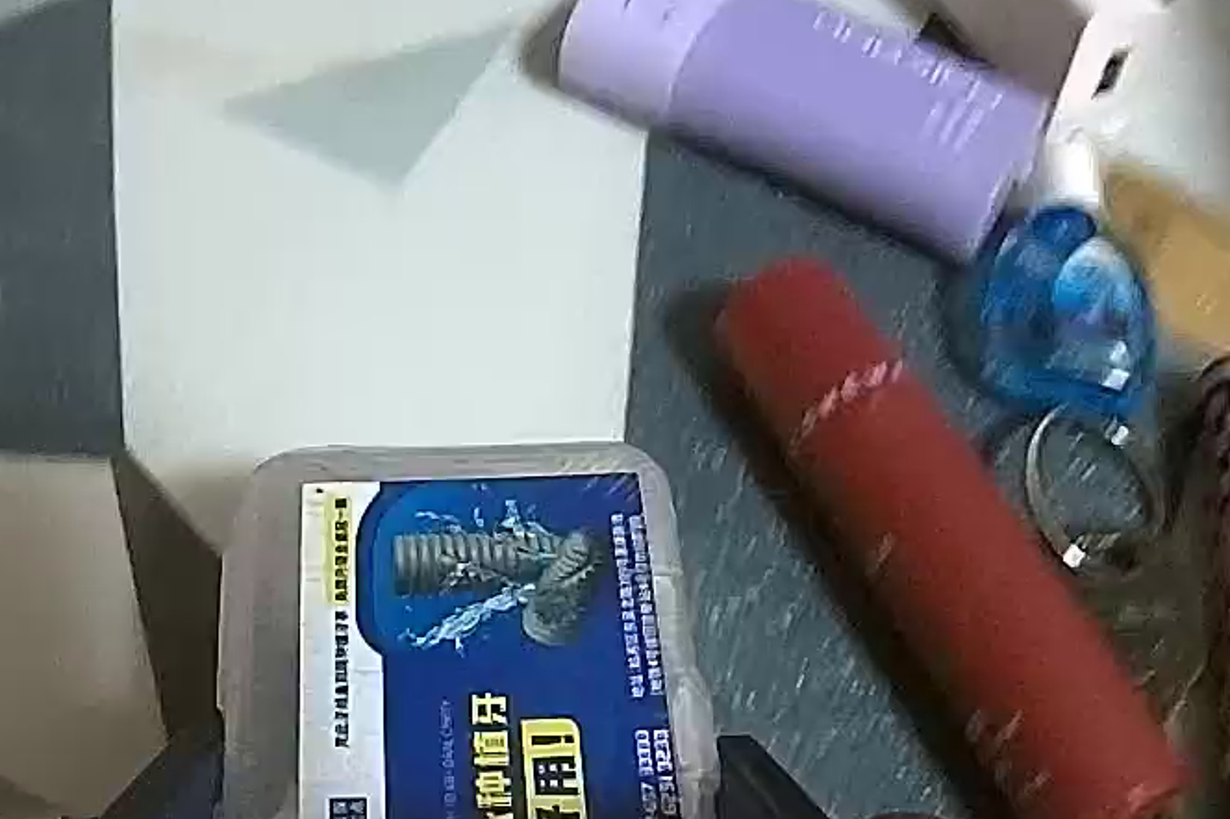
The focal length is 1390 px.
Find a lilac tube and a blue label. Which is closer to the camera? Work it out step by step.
Lilac tube: at (917, 139), depth ≈ 23.4 cm
Blue label: at (506, 601), depth ≈ 14.3 cm
Compare the depths: 14.3 < 23.4
Closer to the camera: blue label
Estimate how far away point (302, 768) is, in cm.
13.2
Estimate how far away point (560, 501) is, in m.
0.150
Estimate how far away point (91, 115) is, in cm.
26.9
